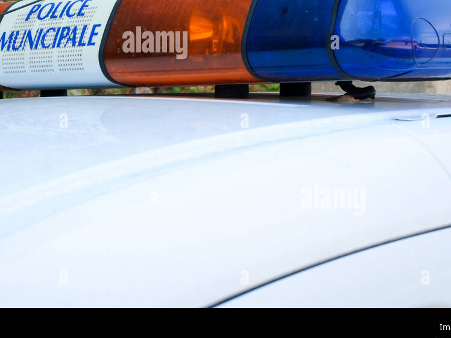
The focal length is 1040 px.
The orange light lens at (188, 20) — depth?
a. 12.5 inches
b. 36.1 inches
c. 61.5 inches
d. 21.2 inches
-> c.
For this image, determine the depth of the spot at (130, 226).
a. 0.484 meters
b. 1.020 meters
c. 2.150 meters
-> b.
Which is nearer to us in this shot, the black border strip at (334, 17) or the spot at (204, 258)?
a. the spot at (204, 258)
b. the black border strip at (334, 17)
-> a.
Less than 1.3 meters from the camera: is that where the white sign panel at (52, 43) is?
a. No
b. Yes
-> a.
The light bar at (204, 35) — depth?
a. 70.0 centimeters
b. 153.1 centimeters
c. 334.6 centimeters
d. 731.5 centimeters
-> b.
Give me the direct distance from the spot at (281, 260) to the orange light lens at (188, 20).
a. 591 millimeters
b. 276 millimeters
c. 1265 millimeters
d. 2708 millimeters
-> a.
